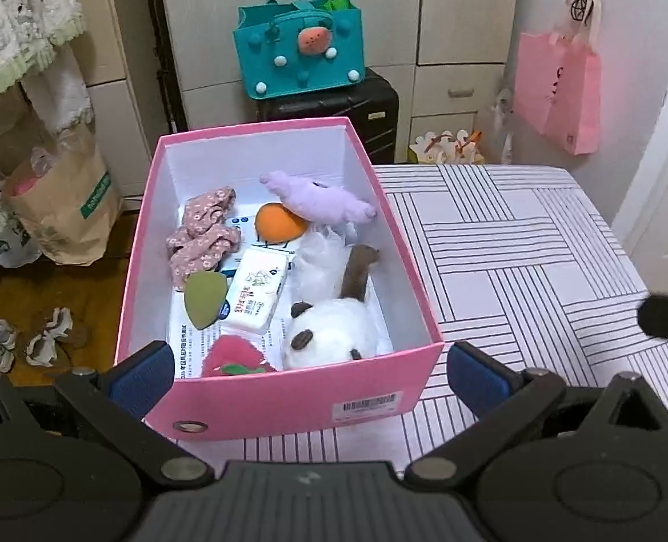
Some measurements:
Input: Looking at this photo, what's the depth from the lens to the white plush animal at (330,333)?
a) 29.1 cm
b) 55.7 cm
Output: a
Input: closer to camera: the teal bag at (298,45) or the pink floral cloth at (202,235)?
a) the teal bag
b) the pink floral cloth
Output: b
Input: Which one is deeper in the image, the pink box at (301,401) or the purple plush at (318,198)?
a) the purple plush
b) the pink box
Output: a
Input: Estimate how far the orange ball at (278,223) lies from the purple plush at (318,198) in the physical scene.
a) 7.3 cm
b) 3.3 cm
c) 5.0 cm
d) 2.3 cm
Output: c
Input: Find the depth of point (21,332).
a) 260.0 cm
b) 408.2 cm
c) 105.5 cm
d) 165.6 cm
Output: c
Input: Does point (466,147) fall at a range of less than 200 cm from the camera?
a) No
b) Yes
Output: b
